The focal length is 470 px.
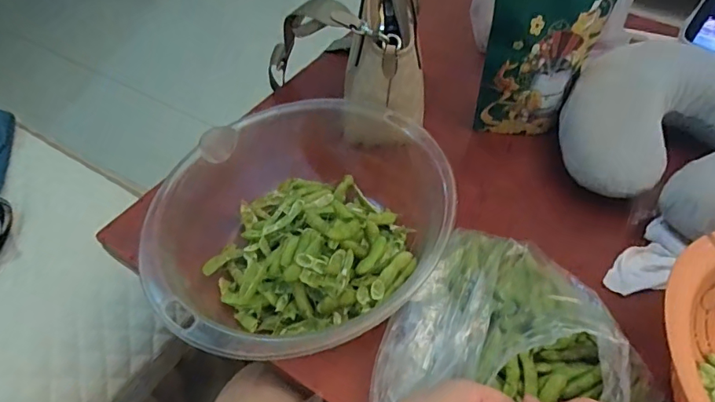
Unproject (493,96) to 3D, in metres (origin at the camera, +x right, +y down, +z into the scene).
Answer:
(0.157, -0.121, 0.545)

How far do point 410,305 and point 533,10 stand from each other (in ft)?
1.050

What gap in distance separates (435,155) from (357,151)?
99 mm

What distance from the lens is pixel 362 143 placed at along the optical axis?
492 mm

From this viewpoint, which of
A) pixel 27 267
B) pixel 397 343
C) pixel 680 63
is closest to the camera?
pixel 397 343

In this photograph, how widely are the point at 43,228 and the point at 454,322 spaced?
26.59 inches

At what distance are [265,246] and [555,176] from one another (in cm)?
33.4

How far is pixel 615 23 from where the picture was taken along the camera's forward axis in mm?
565

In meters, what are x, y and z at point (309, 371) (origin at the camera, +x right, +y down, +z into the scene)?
(-0.039, 0.142, 0.393)

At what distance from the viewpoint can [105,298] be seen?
0.690 metres

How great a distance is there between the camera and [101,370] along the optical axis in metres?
0.651

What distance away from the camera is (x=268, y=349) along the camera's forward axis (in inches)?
12.47

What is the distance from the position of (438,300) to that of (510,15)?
29.4 cm

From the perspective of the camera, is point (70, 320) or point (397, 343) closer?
point (397, 343)

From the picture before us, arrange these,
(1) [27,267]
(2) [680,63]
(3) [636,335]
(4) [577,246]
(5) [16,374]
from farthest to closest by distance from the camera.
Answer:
(1) [27,267], (5) [16,374], (2) [680,63], (4) [577,246], (3) [636,335]

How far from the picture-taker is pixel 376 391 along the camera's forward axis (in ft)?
1.178

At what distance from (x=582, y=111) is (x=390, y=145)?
8.56 inches

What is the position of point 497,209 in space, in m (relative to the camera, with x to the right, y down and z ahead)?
(0.149, 0.009, 0.504)

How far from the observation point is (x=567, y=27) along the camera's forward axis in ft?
1.625

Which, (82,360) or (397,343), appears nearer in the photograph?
(397,343)

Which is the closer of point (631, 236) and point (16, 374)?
point (631, 236)

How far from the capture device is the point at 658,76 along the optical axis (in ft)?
1.719

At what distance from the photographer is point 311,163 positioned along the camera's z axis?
20.16 inches
